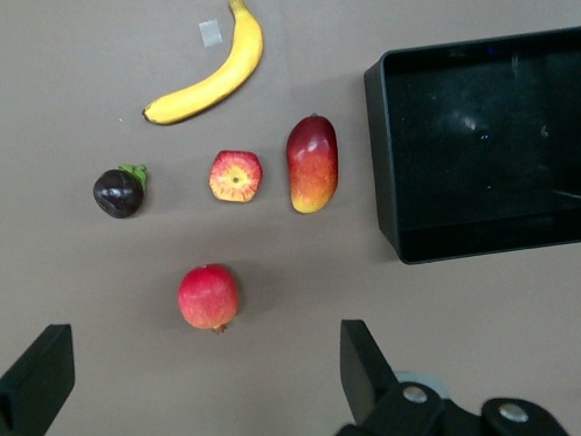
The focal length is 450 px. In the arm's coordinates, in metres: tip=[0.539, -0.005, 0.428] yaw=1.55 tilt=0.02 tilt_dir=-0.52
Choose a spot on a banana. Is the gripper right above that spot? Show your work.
Banana: pixel (186, 102)
Spot straight below the gripper: (233, 178)
Error right in the image ≈ -0.056 m
Error up in the image ≈ 0.093 m
Image right, in the arm's axes = (cos(yaw), sin(yaw)) = (cos(1.55), sin(1.55)) = (0.021, 1.000)
Image up, in the arm's axes = (-sin(yaw), cos(yaw)) = (-1.000, 0.021)
Move = error right × image right + error up × image up = -0.056 × (0.021, 1.000) + 0.093 × (-1.000, 0.021) = (-0.094, -0.054) m
Target = tip + move = (0.539, -0.005) + (-0.094, -0.054) = (0.445, -0.059) m
Distance to move = √((-0.094)² + (-0.054)²) = 0.108 m
Lined up (within 0.02 m)? 0.108 ≥ 0.02, so no
